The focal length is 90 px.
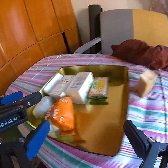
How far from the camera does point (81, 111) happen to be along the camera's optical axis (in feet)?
0.83

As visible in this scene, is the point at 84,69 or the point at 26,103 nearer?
the point at 26,103

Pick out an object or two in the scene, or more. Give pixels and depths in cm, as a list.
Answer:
- yellow-green packet (98, 88): 27.1 cm
- white cloth roll (43, 107): 24.2 cm
- gold tray (106, 137): 17.9 cm
- orange snack bag (63, 116): 18.5 cm
- tan box (145, 84): 20.8 cm

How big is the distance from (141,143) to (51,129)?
0.18 m

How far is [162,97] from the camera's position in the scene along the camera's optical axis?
208 millimetres

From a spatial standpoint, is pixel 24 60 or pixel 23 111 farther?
pixel 24 60

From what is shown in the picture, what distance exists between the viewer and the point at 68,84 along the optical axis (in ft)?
0.92

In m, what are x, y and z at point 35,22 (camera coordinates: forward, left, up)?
(0.733, 0.525, 0.687)

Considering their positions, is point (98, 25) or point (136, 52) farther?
point (98, 25)

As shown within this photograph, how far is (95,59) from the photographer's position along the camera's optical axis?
486 millimetres

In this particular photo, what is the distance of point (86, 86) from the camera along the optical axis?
0.873 feet

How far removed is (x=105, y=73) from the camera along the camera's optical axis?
333mm

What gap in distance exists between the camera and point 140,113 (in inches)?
7.89

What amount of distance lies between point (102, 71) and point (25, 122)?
341mm

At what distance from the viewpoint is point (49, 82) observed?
0.33m

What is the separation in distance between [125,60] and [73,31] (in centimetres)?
113.8

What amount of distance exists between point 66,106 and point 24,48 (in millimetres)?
873

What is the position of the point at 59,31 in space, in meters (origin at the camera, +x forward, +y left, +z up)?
(1.045, 0.318, 0.704)
